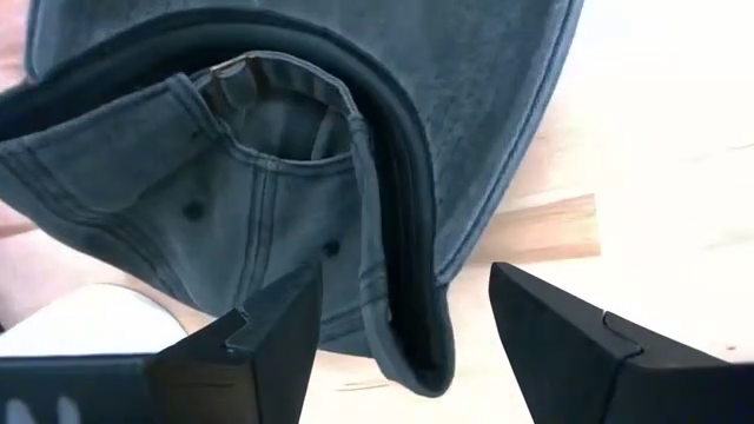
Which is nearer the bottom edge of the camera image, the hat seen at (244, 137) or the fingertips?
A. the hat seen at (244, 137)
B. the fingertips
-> B. the fingertips
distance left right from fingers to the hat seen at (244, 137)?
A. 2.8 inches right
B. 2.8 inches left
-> B. 2.8 inches left
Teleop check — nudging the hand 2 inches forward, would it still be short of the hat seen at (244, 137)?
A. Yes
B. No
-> A. Yes
